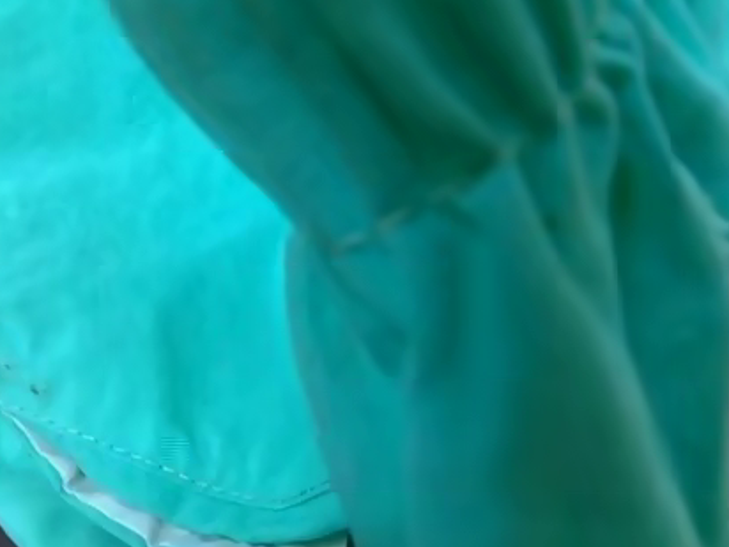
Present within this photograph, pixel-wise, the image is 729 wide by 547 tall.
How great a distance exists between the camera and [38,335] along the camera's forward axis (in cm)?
11.2

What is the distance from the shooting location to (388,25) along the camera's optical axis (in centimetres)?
7.5

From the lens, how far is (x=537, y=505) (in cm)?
6.7

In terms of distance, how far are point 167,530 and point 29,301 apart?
0.041 m

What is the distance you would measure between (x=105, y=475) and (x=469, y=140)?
0.075 m

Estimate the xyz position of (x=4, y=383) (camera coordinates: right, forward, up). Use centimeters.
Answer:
(-5.5, 11.4, -1.7)

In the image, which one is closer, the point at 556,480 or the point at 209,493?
the point at 556,480

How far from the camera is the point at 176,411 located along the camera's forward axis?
0.107 metres

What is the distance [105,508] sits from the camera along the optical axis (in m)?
0.110

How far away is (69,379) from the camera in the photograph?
111 millimetres

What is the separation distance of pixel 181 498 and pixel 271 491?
0.53 inches

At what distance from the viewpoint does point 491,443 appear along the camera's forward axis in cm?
6.8

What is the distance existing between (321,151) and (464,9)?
0.073 ft

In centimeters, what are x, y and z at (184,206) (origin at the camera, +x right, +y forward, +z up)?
(-2.6, 10.6, 1.0)

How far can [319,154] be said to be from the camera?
0.079 m

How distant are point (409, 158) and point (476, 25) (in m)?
0.017

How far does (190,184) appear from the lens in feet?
0.347

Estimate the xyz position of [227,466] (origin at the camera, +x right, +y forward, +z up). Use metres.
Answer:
(-0.020, 0.106, -0.028)
